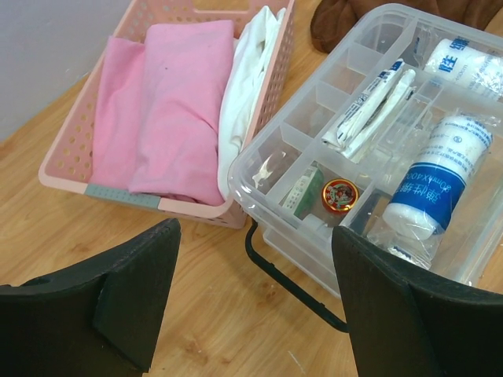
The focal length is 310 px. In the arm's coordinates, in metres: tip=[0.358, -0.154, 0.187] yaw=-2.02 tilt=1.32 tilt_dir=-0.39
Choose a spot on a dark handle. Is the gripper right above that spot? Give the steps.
Dark handle: pixel (302, 296)
Where the gripper would land: (291, 283)
Gap right in the image ~ 0.011 m
Gap up in the image ~ -0.012 m
Image right, in the arm's axes = (cos(yaw), sin(yaw)) = (cos(-2.02), sin(-2.02)) = (-0.434, -0.901)
Image up, in the arm's axes = (-sin(yaw), cos(yaw)) = (0.901, -0.434)
Move = gap right * image right + gap up * image up = 0.011 * (-0.434, -0.901) + (-0.012) * (0.901, -0.434) = (-0.016, -0.005) m
Goal = tip + move = (0.358, -0.154) + (-0.016, -0.005) = (0.342, -0.159) m
Distance to move = sqrt((-0.016)**2 + (-0.005)**2) = 0.017 m
Lined up (within 0.02 m)? 0.017 < 0.02, so yes
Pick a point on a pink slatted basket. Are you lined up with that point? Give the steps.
Pink slatted basket: pixel (67, 165)
Where the gripper would land: (291, 283)
Gap right in the image ~ -0.232 m
Gap up in the image ~ 0.113 m
Image right, in the arm's axes = (cos(yaw), sin(yaw)) = (cos(-2.02), sin(-2.02)) = (-0.434, -0.901)
Image up, in the arm's axes = (-sin(yaw), cos(yaw)) = (0.901, -0.434)
Move = gap right * image right + gap up * image up = -0.232 * (-0.434, -0.901) + 0.113 * (0.901, -0.434) = (0.203, 0.160) m
Goal = tip + move = (0.358, -0.154) + (0.203, 0.160) = (0.561, 0.006) m
Distance to move = sqrt(0.203**2 + 0.160**2) = 0.258 m
Lined up (within 0.02 m)? 0.258 >= 0.02, so no
